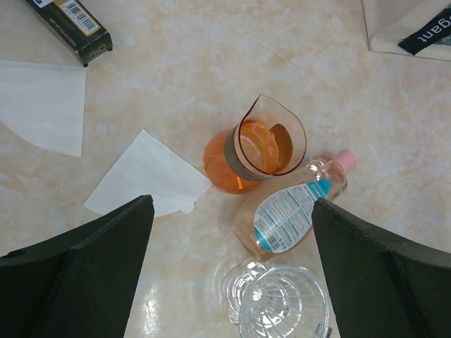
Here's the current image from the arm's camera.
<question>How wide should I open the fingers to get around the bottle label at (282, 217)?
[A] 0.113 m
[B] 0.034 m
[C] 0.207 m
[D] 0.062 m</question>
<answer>D</answer>
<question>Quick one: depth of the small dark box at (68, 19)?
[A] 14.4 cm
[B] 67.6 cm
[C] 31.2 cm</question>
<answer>C</answer>
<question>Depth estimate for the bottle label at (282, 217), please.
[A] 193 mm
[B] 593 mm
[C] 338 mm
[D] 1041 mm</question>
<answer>C</answer>
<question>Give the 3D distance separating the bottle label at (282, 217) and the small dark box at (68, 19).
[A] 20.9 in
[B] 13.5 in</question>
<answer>B</answer>
